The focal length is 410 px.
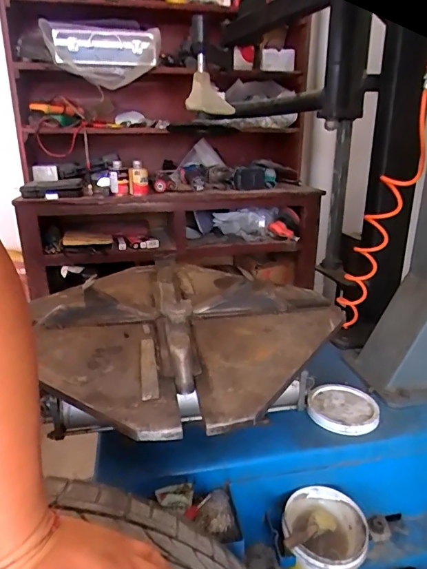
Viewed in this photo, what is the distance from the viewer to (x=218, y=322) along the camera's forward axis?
0.684 meters

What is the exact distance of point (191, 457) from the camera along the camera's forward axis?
2.058 feet

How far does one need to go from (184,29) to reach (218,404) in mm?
1400

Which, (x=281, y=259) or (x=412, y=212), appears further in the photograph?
(x=281, y=259)

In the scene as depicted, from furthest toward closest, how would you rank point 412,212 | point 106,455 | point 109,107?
point 109,107, point 412,212, point 106,455

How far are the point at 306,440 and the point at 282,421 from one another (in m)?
0.057

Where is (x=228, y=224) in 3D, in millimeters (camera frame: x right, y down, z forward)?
(58, -236, 1604)

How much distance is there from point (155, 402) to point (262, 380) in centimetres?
13.4

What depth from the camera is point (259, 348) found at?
595 mm

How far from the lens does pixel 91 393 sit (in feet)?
1.613

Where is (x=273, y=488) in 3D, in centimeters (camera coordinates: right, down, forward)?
(9.6, 32.7, 65.5)

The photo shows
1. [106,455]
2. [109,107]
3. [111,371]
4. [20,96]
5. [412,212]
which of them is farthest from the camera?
[109,107]

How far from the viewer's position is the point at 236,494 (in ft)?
2.098

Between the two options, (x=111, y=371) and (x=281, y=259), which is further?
(x=281, y=259)

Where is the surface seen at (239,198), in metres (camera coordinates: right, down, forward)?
(0.091, -0.301, 1.437)

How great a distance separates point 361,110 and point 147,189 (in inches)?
27.32

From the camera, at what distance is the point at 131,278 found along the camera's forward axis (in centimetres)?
89.4

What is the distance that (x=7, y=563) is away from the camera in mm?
292

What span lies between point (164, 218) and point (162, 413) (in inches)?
53.06

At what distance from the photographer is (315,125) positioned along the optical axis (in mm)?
1434

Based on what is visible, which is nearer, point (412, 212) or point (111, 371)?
point (111, 371)

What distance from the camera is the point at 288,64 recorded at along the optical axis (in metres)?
1.729

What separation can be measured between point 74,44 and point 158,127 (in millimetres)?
382
